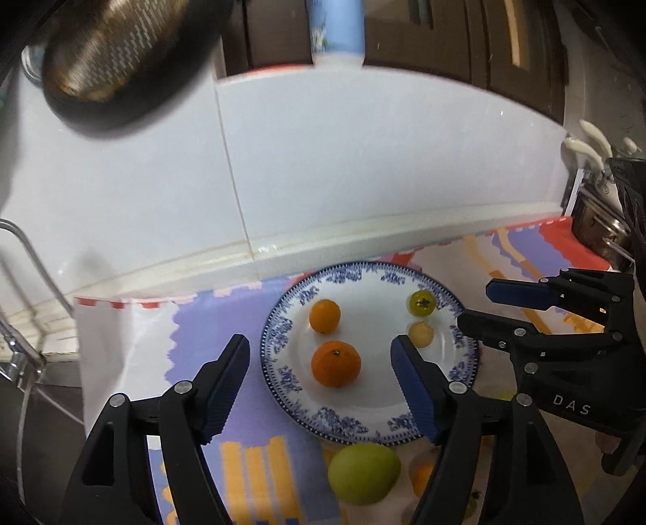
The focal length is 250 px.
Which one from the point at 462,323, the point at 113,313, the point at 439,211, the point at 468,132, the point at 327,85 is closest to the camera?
the point at 462,323

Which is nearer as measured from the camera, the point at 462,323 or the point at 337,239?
the point at 462,323

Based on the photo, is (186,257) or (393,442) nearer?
(393,442)

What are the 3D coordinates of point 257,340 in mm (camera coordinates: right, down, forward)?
(-65, 69, 248)

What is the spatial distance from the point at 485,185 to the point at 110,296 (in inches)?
23.16

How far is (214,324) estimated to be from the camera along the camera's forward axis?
0.871ft

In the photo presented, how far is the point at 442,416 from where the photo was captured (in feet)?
0.21

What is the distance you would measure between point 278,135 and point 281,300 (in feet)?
0.58

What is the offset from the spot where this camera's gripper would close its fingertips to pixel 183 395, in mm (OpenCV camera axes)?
(-47, 7, -61)

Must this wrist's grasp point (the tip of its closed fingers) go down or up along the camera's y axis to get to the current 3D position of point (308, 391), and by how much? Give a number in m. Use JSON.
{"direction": "down", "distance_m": 0.066}

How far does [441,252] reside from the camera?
1.066 feet

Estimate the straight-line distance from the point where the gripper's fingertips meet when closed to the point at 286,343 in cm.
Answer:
11.5

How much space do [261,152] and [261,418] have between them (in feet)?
0.82

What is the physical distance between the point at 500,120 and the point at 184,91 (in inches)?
15.99

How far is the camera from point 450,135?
0.25 m

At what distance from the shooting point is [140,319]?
10.12 inches

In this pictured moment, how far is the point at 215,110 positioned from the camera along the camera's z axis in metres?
0.18

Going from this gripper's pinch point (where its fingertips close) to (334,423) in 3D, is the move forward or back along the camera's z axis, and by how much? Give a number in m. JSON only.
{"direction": "forward", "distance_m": 0.040}

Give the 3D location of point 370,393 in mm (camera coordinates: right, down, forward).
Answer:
(44, 103, 195)

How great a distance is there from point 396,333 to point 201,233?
24.3 cm

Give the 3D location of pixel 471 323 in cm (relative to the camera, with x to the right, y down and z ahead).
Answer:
(9.4, 3.0, 13.2)

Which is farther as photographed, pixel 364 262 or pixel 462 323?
pixel 364 262

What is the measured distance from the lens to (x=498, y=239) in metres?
0.35

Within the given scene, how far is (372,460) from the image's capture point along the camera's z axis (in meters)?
0.12

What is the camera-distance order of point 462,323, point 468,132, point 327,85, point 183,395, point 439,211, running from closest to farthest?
point 183,395
point 462,323
point 327,85
point 468,132
point 439,211

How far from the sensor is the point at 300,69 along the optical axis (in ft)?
0.58

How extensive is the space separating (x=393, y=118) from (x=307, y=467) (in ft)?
1.13
